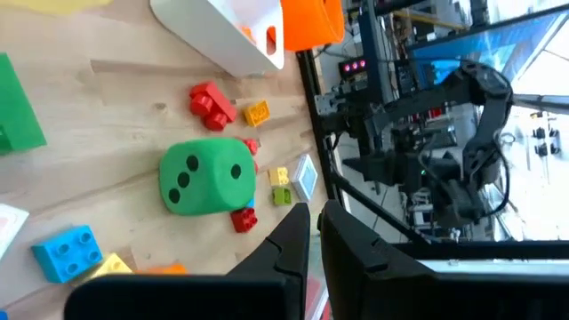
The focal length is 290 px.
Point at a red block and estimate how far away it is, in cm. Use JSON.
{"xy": [244, 218], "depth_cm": 41.3}
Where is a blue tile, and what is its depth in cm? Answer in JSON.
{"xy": [68, 253], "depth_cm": 21.2}
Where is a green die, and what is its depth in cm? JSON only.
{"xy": [208, 178], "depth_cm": 28.3}
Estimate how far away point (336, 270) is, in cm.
8.0
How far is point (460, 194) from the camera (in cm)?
47.7
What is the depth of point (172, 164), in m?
0.30
